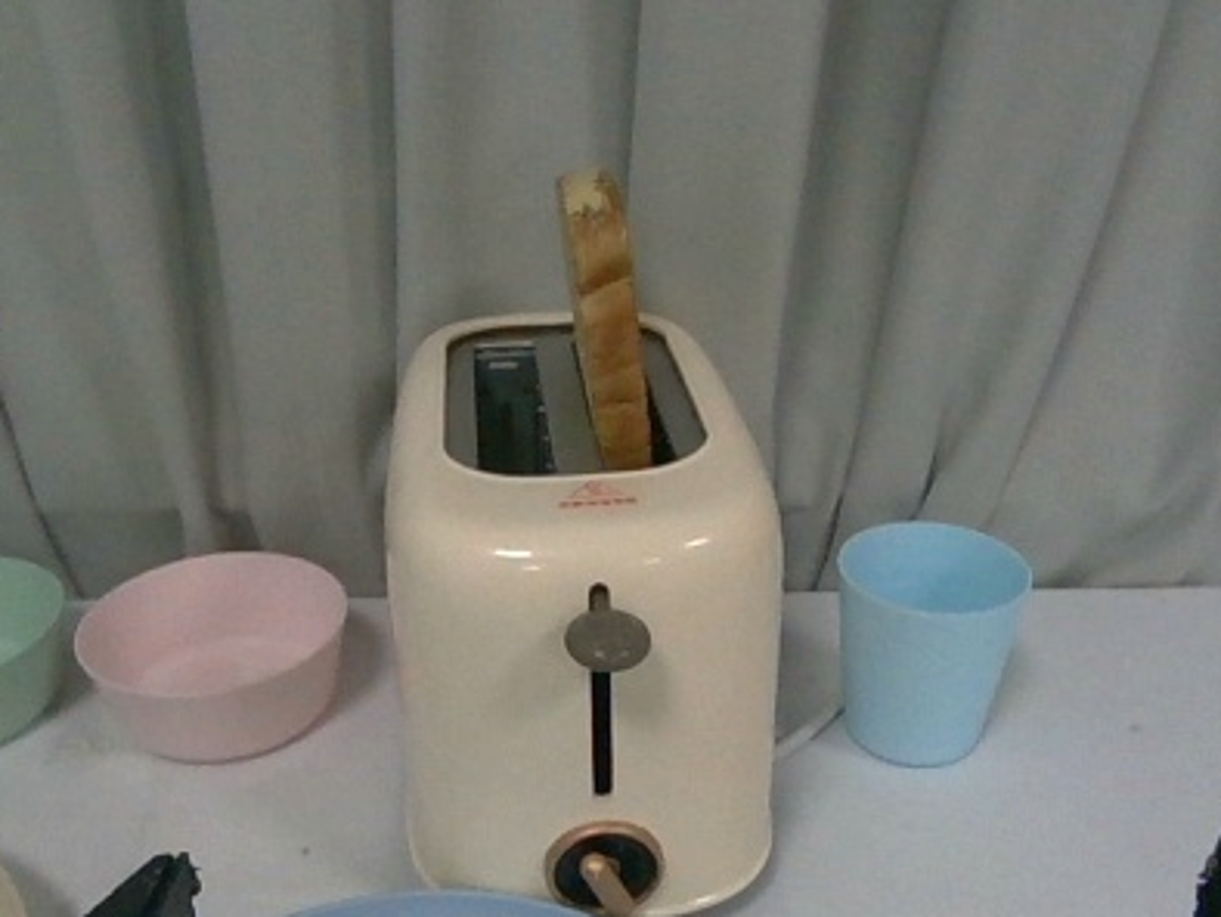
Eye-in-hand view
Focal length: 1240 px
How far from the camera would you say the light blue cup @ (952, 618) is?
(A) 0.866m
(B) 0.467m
B
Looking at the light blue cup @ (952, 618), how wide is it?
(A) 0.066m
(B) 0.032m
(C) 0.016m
A
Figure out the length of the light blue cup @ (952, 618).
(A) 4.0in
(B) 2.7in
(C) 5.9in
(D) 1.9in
A
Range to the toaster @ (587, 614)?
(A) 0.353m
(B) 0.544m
A
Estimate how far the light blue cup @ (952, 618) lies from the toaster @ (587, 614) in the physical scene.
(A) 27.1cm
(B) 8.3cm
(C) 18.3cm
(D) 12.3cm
C
